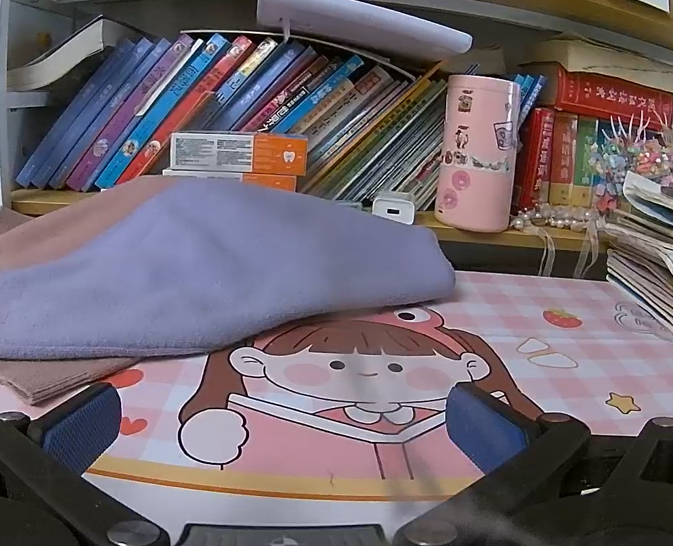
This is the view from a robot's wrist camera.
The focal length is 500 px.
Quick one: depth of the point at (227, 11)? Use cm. approx. 57.3 centimetres
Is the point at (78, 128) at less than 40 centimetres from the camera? nope
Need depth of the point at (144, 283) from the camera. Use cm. approx. 36.4 centimetres
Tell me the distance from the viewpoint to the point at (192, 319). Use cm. approx. 32.8 centimetres
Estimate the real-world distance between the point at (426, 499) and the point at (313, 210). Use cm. approx. 28.9 centimetres
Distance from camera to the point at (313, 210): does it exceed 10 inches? yep
